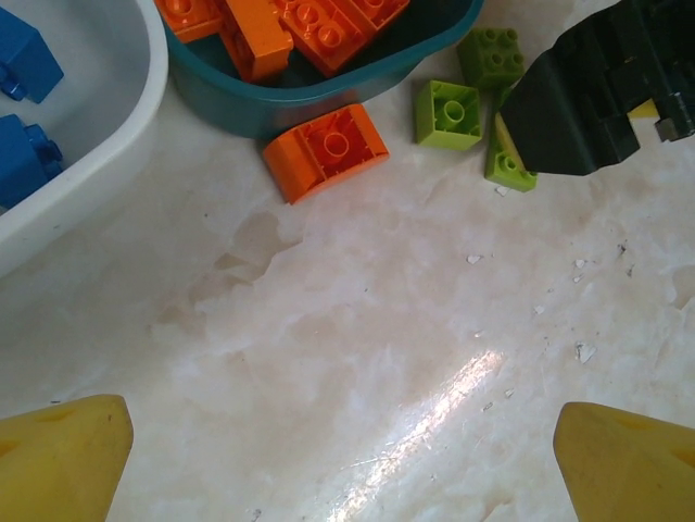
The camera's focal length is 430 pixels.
[request] From this photo, how wide is the small green brick at pixel 447,108?
(A) 70 millimeters (B) 37 millimeters
[reply] B
[request] Now find how far the dark teal tray at pixel 252,111 is from the small green brick at pixel 447,108.
(A) 121 millimeters (B) 242 millimeters
[reply] A
[request] Of the dark teal tray and the small green brick at pixel 447,108, which sits deeper in the scene?
(A) the dark teal tray (B) the small green brick
[reply] B
